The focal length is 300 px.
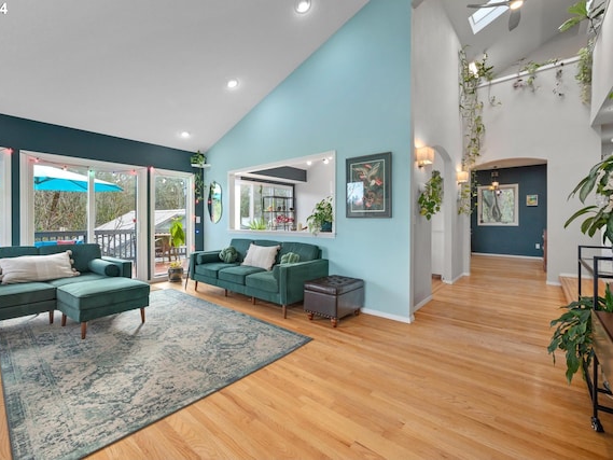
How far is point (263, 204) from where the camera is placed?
870cm

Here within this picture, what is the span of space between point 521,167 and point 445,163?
4415 mm

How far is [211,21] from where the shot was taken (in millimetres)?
3349

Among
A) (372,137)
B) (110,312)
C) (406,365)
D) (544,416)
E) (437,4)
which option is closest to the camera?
(544,416)

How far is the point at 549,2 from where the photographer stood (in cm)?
522

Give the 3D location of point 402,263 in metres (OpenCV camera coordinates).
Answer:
(1.12, 0.39, 3.46)

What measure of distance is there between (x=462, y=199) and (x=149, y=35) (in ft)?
19.7

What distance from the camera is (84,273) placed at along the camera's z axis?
13.0ft

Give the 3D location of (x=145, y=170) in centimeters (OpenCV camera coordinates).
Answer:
(-298, -110, 543)

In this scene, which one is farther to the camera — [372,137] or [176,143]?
[176,143]

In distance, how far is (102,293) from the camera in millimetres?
2955

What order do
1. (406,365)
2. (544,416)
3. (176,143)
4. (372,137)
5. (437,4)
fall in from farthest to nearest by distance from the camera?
(176,143), (437,4), (372,137), (406,365), (544,416)

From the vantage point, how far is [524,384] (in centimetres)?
219

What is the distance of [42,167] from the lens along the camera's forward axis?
4396 millimetres

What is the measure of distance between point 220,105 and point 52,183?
2.82m

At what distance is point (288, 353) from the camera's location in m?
2.66

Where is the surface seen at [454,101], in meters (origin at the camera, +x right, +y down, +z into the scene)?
(2.70, -2.35, 5.44)

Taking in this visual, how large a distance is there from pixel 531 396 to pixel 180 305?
387cm

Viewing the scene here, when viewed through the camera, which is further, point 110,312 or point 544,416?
point 110,312

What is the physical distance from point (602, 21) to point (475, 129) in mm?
2725

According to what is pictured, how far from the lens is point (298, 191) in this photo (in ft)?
31.1

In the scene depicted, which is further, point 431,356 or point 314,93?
point 314,93

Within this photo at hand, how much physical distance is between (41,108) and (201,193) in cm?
282
